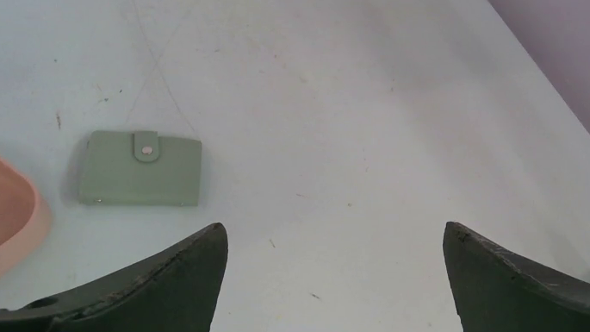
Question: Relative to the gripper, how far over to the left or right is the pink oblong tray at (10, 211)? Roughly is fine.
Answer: 28 centimeters left

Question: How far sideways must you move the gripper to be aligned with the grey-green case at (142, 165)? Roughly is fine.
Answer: 19 centimeters left

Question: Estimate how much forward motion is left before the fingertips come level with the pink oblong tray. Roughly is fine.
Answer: 10 centimeters

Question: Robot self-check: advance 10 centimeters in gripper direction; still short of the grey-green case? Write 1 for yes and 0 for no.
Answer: 1

